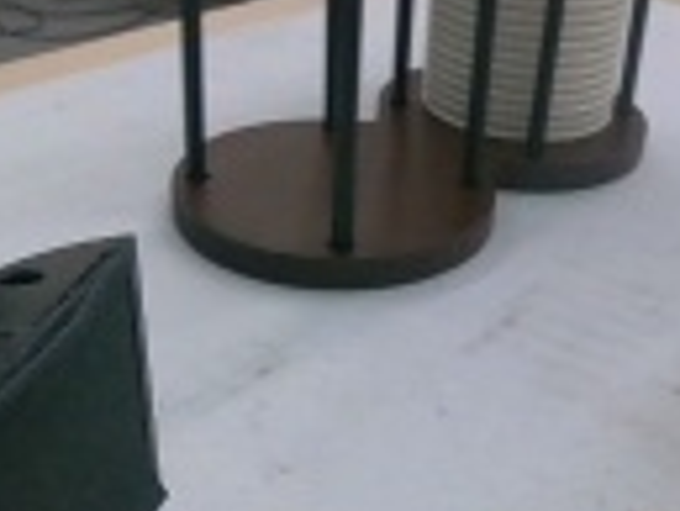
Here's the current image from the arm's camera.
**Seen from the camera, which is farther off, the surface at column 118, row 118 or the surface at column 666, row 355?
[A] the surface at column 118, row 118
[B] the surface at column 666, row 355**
[A] the surface at column 118, row 118

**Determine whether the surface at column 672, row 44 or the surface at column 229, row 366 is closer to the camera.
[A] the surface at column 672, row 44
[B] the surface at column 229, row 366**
[B] the surface at column 229, row 366

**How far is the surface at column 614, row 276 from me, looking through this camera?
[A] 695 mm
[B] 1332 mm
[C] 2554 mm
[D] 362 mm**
[D] 362 mm

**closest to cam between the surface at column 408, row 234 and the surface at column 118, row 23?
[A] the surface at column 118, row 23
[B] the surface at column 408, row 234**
[B] the surface at column 408, row 234

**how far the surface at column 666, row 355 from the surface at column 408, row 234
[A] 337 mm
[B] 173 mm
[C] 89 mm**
[C] 89 mm

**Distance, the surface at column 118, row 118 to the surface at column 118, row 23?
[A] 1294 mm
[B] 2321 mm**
[B] 2321 mm

